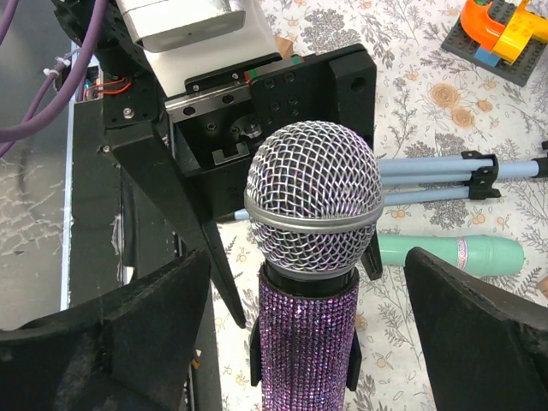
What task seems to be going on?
A gripper seems to be picking up or holding a microphone with a sparkly handle.
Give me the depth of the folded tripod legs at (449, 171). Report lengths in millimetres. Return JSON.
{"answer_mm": 404}
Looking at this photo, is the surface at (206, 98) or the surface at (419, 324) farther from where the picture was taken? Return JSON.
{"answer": "surface at (206, 98)"}
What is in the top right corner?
Colourful toy bricks on a dark baseplate
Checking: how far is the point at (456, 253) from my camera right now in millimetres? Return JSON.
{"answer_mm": 372}
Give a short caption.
Sparkly purple microphone between black gripper jaws
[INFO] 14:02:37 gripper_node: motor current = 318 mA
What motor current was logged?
The logged motor current was 318 mA.
